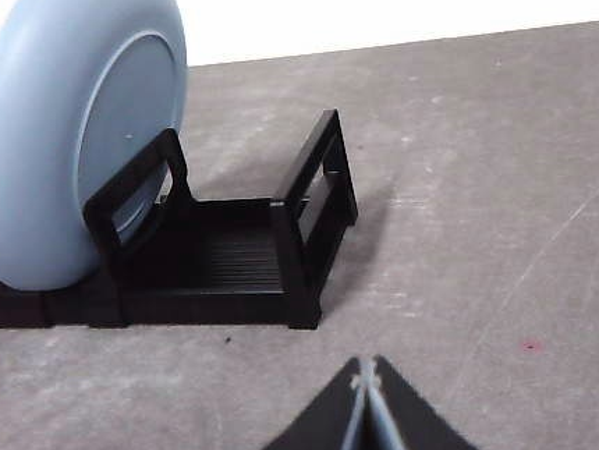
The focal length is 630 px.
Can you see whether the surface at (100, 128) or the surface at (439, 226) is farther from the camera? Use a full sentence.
In terms of distance to the camera, between the surface at (100, 128) and the surface at (439, 226) the larger belongs to the surface at (439, 226).
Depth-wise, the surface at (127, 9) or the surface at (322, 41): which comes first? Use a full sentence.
Of the surface at (127, 9) and the surface at (322, 41), the camera is closer to the surface at (127, 9).
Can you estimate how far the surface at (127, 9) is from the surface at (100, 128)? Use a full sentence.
The surface at (127, 9) lies at a distance from the surface at (100, 128) of about 0.061 metres.
